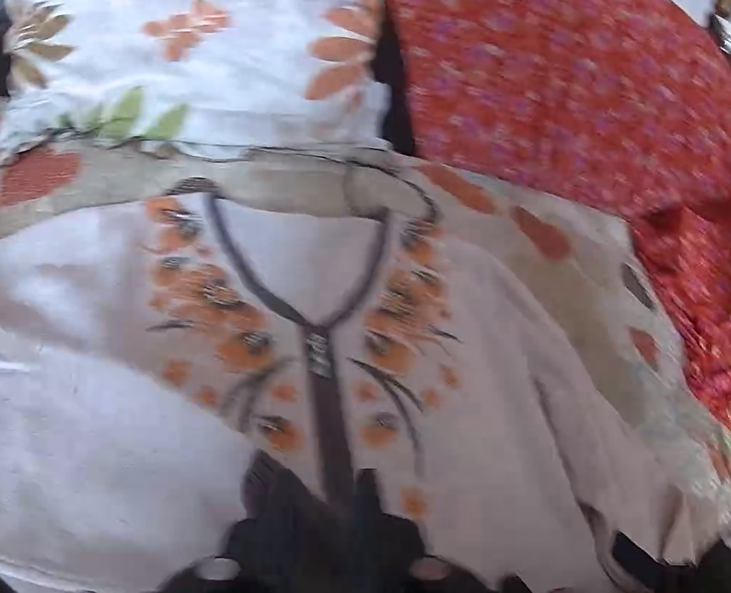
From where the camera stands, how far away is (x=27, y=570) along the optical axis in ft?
0.44

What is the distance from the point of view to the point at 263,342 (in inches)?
10.93

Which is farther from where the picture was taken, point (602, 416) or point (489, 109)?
point (489, 109)

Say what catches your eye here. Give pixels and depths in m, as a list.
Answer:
- sweater (57, 415): 0.200 m

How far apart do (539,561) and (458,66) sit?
0.53 meters

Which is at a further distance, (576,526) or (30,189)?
(30,189)

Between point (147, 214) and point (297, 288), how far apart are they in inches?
5.60

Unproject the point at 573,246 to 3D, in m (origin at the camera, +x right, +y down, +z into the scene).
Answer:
(0.265, -0.071, 0.522)

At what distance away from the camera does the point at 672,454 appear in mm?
355

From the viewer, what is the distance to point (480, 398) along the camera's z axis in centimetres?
29.4

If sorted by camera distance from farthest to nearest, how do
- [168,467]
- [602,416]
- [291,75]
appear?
[291,75] > [602,416] > [168,467]

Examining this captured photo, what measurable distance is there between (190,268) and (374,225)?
163mm

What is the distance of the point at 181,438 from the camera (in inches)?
8.59

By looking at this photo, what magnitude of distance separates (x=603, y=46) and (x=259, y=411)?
1.980 ft

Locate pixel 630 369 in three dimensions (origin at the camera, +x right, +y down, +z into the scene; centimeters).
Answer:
(28.6, 6.7, 41.3)

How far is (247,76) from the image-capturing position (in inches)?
14.83

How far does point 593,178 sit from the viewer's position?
2.038 feet

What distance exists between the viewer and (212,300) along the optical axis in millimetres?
289
